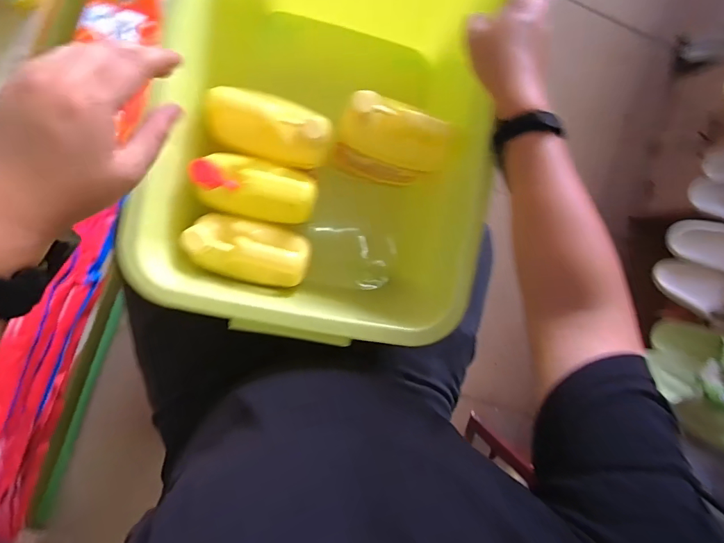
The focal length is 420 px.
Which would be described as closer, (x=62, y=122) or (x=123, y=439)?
(x=62, y=122)

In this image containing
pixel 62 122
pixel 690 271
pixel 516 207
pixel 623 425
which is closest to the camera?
pixel 62 122

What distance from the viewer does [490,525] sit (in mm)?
251

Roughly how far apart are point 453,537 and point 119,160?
1.017ft

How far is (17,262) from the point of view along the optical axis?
25.6 centimetres

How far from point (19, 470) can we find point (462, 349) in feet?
3.000

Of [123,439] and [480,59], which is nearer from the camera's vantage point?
[480,59]

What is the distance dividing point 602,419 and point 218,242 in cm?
40.8

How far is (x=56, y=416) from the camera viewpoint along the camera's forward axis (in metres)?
0.905

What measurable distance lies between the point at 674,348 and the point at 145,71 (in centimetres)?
98.3

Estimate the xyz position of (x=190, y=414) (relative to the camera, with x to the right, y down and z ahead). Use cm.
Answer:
(-24.3, 20.2, 58.7)

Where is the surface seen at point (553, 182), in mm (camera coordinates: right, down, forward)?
(177, -82, 385)

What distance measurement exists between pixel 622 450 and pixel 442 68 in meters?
0.623

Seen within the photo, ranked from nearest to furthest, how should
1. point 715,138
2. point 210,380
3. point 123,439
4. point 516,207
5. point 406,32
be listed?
point 516,207 < point 210,380 < point 406,32 < point 715,138 < point 123,439

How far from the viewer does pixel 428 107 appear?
76.8 cm

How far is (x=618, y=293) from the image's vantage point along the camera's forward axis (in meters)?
0.344

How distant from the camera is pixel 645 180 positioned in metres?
1.180

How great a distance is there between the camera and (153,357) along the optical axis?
0.587m

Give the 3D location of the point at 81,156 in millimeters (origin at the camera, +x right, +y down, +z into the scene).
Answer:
(-166, -68, 247)

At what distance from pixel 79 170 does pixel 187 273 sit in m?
0.254

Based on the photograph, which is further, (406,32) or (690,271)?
(690,271)

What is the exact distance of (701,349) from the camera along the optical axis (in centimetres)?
77.3

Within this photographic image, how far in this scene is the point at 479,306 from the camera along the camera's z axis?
2.092 ft
